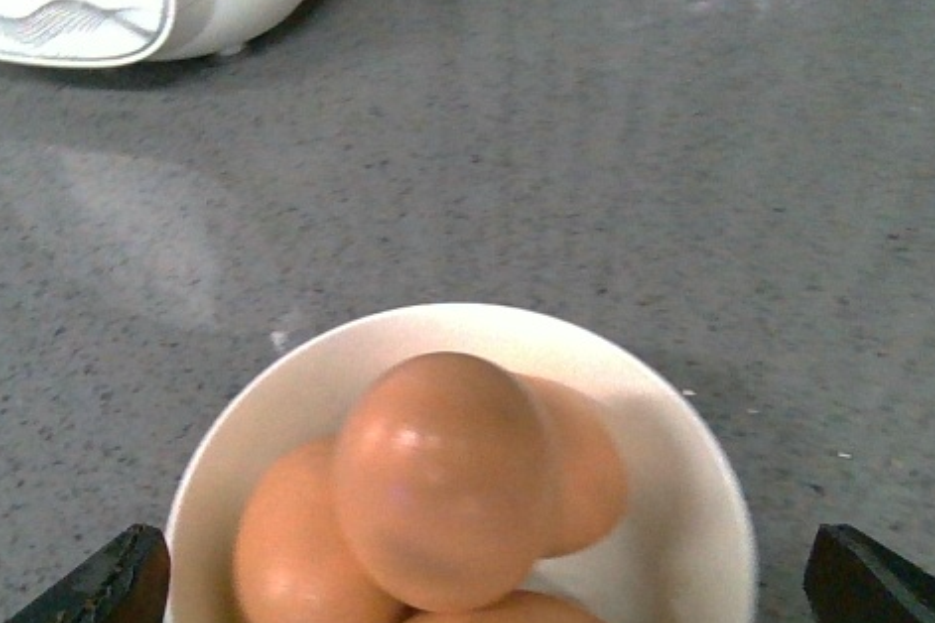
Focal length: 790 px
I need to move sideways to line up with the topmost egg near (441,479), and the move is 0.1 inches to the left.
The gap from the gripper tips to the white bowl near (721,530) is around 3.1 inches.
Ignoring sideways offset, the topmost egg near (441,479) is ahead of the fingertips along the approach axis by 1.1 inches.
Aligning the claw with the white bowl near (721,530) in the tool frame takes 2.1 inches to the right and 1.4 inches down.
